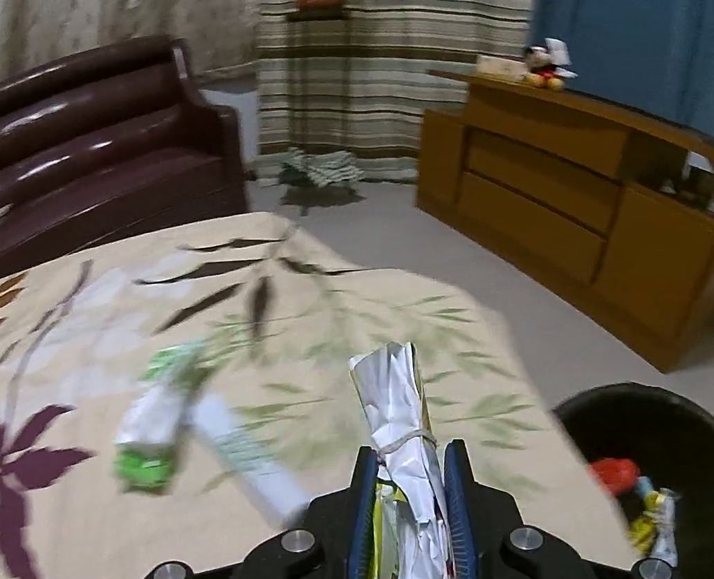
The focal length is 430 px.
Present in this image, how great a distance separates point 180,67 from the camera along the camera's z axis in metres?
1.867

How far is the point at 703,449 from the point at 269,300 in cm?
44.5

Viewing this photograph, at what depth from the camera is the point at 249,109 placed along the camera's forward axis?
2.240 meters

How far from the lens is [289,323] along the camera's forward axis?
0.282m

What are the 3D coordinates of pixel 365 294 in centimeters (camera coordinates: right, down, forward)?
(0.6, 0.4, 31.0)

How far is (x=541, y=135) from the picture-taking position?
3.991 ft

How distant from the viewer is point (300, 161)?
1979 millimetres

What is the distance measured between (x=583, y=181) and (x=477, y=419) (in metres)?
1.207

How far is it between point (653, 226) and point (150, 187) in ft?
5.724

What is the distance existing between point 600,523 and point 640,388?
0.279 metres

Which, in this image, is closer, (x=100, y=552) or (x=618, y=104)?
(x=100, y=552)

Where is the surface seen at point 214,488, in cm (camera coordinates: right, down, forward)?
(-7.0, 9.0, 17.7)

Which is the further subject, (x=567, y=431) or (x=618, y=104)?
(x=618, y=104)

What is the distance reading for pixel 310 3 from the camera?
5.035ft

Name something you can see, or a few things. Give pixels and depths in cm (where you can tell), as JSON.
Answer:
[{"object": "green-and-white wrapper", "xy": [156, 423], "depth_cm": 18.3}, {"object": "white tube", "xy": [245, 450], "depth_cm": 18.6}, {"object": "crumpled white paper wad", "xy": [405, 443], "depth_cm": 10.7}, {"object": "wooden cabinet", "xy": [578, 215], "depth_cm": 121.4}, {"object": "cream floral cover", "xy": [24, 374]}, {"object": "dark brown sofa", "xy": [45, 167]}]

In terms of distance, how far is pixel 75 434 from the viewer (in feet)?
0.647

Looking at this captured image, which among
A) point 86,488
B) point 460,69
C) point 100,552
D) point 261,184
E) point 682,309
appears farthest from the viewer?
point 261,184

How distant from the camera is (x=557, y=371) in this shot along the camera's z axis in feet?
3.506
